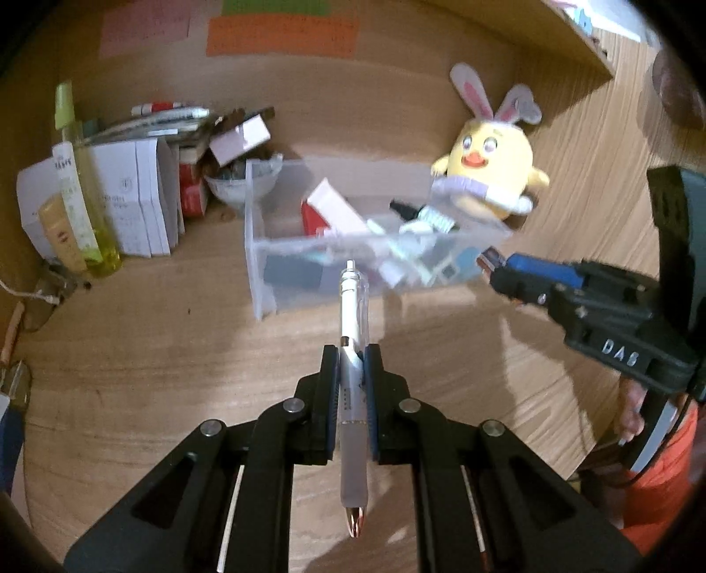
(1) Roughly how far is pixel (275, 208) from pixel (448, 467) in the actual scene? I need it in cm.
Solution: 32.0
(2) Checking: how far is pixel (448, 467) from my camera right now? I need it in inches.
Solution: 2.1
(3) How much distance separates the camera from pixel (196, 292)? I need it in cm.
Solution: 22.4
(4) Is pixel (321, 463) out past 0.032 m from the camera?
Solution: Yes.
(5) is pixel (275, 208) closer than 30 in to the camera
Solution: Yes.
